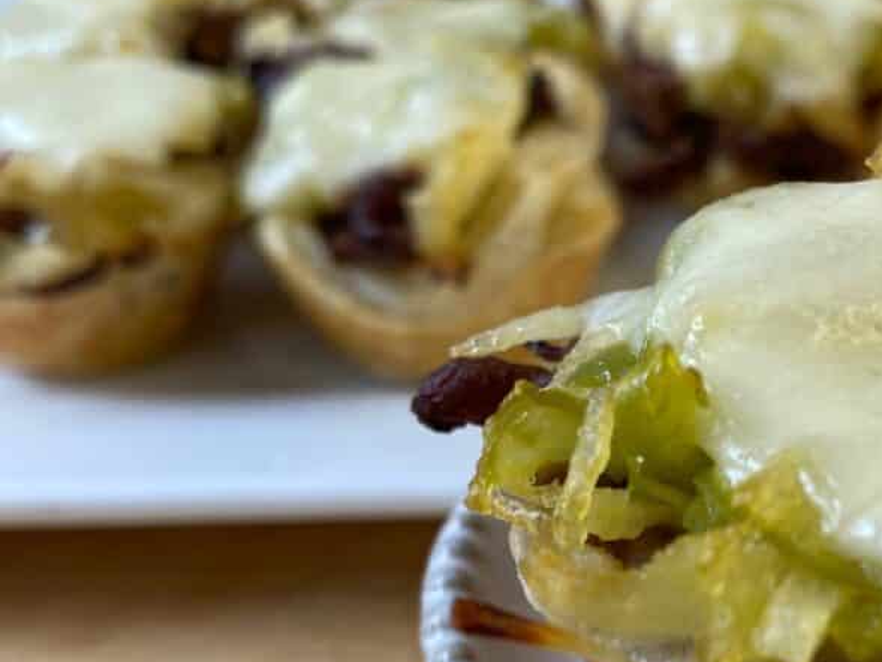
What's the camera's distance to the cheese-topped appetizer on platter at 738,32? Reply in plain English.
The distance between the lens and the cheese-topped appetizer on platter at 738,32 is 11.2 in.
Distance of the golden pastry crust at 497,268 from the lens? Reply in plain English.
Seen from the camera, the golden pastry crust at 497,268 lies at a depth of 10.3 in.
Estimate, in the real 3D scene, the distance from the cheese-topped appetizer on platter at 738,32 to the golden pastry crust at 497,268. Reply in plain English.
From the cheese-topped appetizer on platter at 738,32 to the golden pastry crust at 497,268 it is 1.9 in.
